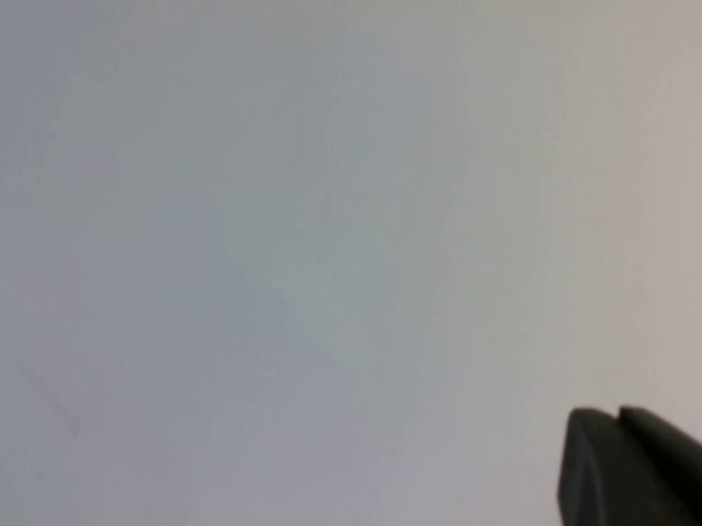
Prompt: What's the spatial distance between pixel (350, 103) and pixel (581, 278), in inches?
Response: 5.9 in.

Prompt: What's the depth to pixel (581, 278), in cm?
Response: 34.8 cm.

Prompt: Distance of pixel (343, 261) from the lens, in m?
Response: 0.343 m.

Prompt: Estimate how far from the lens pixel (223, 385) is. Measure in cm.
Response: 35.3 cm.

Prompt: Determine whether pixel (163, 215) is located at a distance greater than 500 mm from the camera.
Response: Nope.

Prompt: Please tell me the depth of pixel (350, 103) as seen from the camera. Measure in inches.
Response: 12.9 in.

